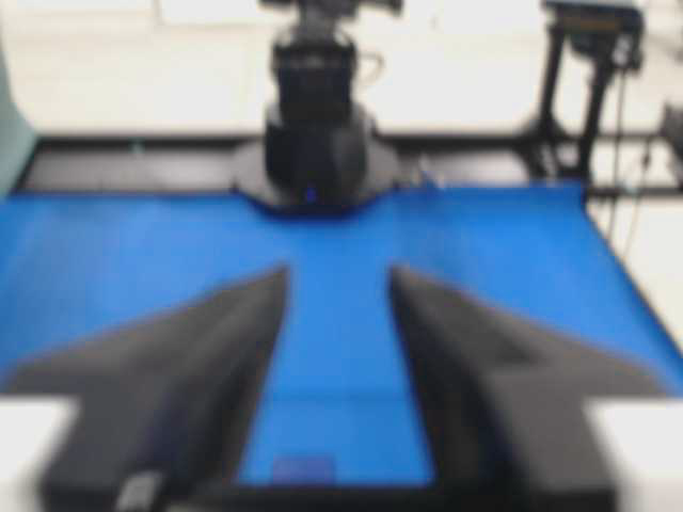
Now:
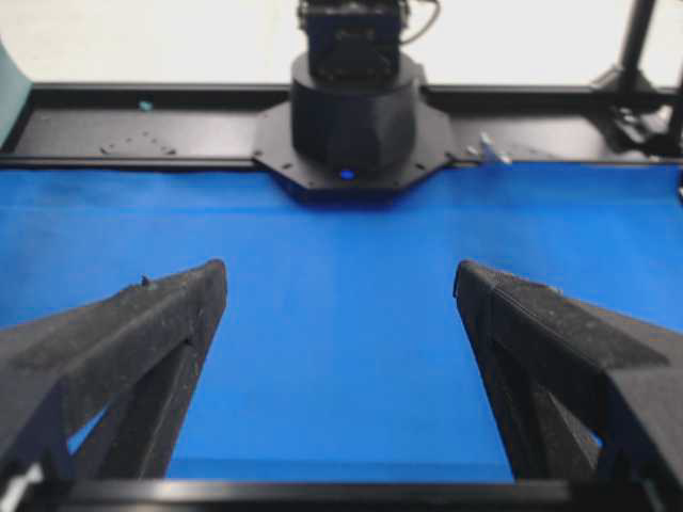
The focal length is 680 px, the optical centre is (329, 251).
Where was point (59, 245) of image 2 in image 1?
[69, 255]
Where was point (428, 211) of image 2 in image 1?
[378, 225]
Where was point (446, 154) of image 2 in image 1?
[392, 181]
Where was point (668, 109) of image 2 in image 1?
[579, 147]
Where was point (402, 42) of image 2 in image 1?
[353, 90]
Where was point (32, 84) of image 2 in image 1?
[39, 135]
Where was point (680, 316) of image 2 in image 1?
[579, 296]
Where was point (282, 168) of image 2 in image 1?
[256, 194]
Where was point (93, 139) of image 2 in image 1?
[93, 175]
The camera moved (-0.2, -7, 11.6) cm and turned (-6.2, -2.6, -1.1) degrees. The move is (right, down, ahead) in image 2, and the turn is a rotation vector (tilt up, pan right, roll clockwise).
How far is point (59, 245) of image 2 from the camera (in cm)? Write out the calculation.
Match in image 1: (69, 255)
Lens distortion: small
Without the rotation = (69, 255) rotated by (6.2, 2.6, 1.1) degrees = (103, 177)
Disparity in y = 177 - 245 = -68 px
Pixels from centre = 177 - 251 = -74 px
Depth = (focal length · move down - pixels from centre · move ahead) / disparity = (680 · (-7) - (-74) · 11.6) / (-68) = (-4760 - (-858.4)) / (-68) = -3901.6 / (-68) = 57.4 cm
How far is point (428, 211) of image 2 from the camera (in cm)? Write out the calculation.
Match in image 1: (378, 225)
Lens distortion: small
Without the rotation = (378, 225) rotated by (6.2, 2.6, 1.1) degrees = (411, 152)
Disparity in y = 152 - 211 = -59 px
Pixels from centre = 152 - 251 = -99 px
Depth = (focal length · move down - pixels from centre · move ahead) / disparity = (680 · (-7) - (-99) · 11.6) / (-59) = (-4760 - (-1148.4)) / (-59) = -3611.6 / (-59) = 61.2 cm
